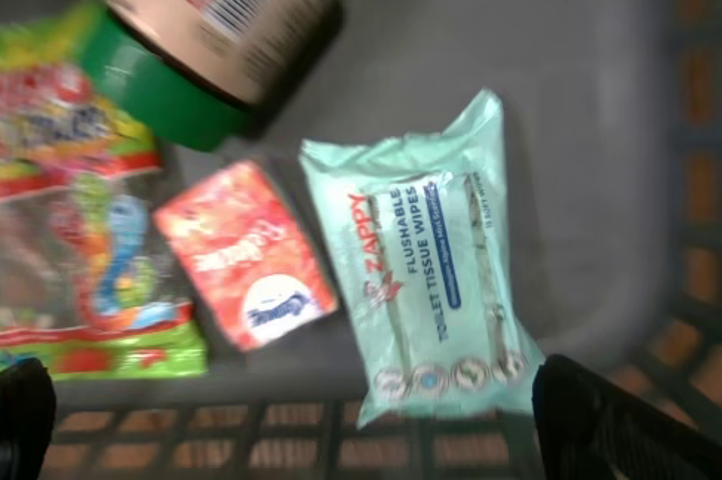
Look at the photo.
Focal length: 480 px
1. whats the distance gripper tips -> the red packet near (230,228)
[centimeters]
It's 11.6 cm.
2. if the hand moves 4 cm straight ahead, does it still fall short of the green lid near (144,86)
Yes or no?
Yes
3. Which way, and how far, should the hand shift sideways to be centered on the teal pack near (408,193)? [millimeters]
44 mm right, roughly.
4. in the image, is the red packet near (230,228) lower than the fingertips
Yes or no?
No.
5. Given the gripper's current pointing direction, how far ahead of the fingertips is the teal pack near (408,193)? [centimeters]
Something like 10.0 cm.
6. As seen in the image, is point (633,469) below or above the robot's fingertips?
Point (633,469) appears below the robot's fingertips in the image.
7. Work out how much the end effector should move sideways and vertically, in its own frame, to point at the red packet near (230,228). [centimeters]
The gripper should go 2.7 cm left and 2.3 cm down.
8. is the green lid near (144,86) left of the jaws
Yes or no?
Yes
